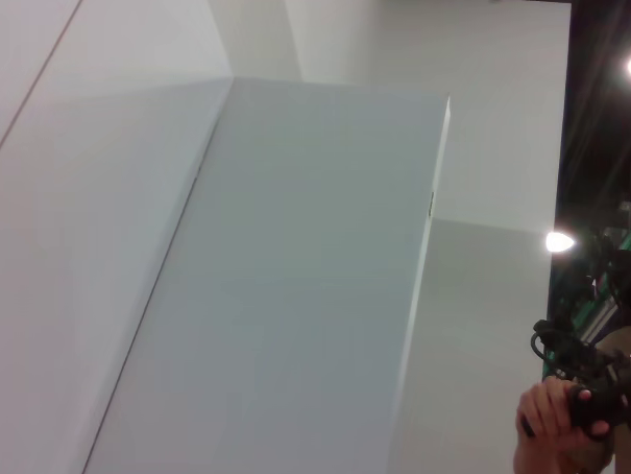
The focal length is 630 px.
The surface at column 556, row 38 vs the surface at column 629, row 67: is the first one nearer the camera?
yep
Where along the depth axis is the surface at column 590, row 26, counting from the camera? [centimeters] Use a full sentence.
Looking through the camera, the surface at column 590, row 26 is about 345 centimeters away.
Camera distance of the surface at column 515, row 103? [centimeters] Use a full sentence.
Relative to the camera, the surface at column 515, row 103 sits at a depth of 223 centimeters.
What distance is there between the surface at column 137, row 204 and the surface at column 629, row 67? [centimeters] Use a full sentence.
Measured point to point, the surface at column 137, row 204 and the surface at column 629, row 67 are 334 centimeters apart.
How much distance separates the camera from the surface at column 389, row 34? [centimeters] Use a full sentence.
From the viewpoint of this photo, the surface at column 389, row 34 is 241 centimeters away.
